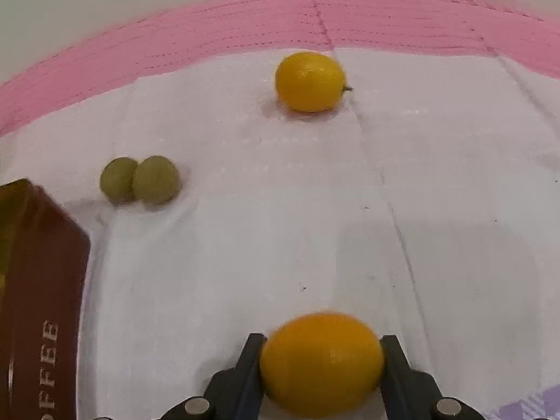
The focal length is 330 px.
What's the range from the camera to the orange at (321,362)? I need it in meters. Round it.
0.10 metres

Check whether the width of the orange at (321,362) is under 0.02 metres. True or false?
False

